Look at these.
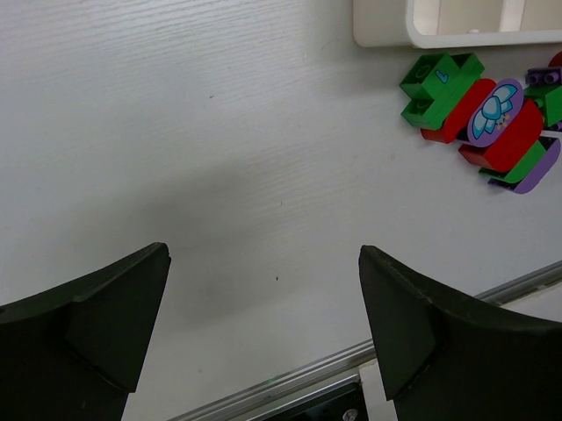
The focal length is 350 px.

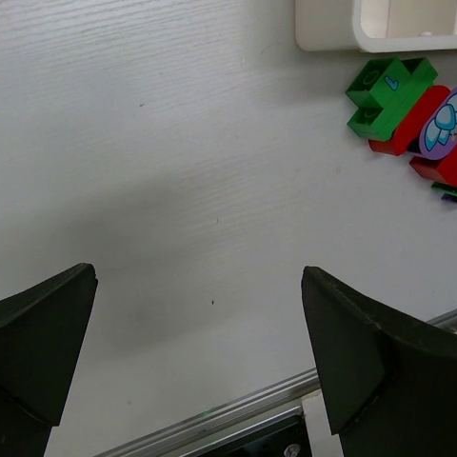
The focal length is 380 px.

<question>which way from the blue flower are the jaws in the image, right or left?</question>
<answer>Left</answer>
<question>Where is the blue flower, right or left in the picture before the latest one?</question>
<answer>Right</answer>
